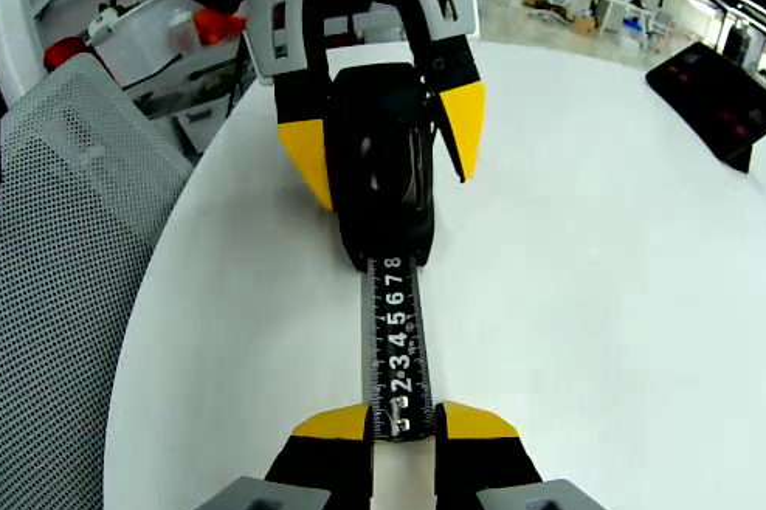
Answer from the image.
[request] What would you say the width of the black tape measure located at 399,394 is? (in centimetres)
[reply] It's about 2.3 centimetres across.
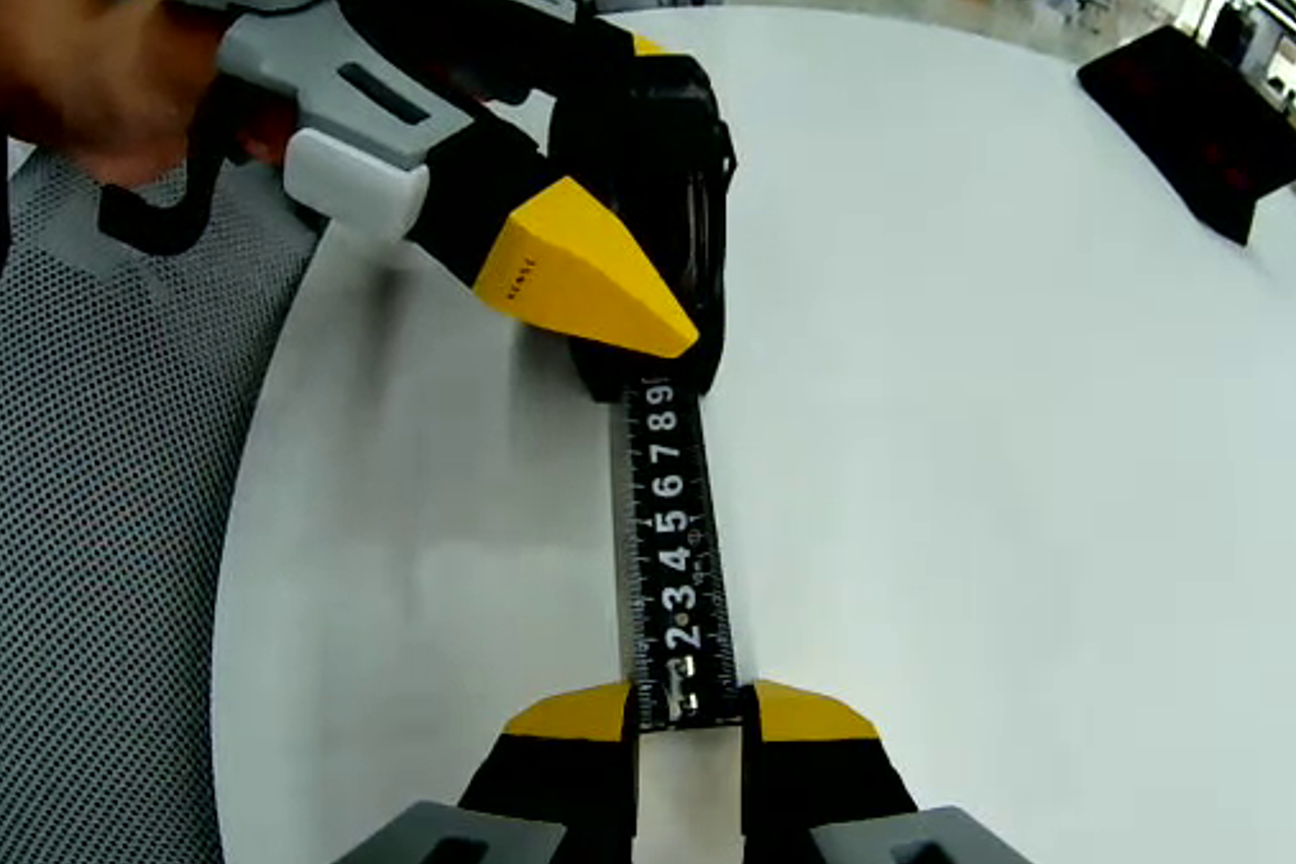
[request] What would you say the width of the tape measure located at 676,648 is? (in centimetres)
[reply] It's about 2.3 centimetres across.
